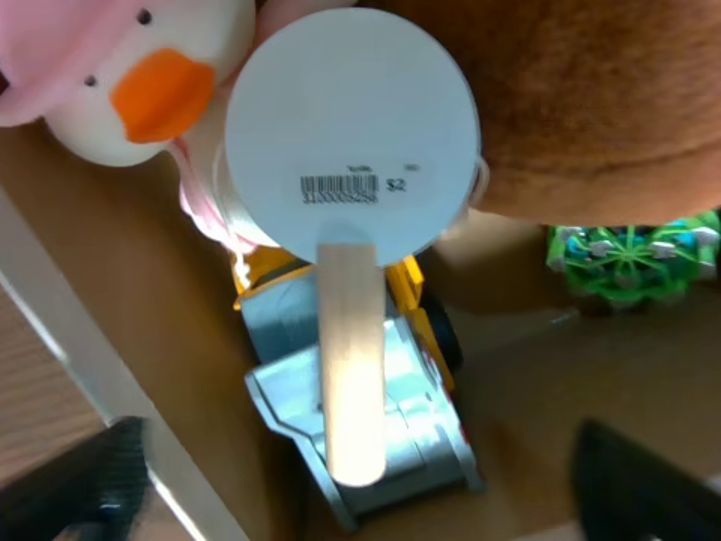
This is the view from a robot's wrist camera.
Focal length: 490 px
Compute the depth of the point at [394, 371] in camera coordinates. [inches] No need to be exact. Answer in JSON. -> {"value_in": 5}
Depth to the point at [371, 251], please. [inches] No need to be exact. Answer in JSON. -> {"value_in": 4}
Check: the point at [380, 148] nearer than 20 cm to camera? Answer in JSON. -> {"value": true}
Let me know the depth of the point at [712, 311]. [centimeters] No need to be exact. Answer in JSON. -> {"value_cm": 17}
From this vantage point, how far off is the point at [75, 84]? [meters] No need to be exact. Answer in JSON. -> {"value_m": 0.09}
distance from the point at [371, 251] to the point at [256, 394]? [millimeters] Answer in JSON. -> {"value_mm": 53}
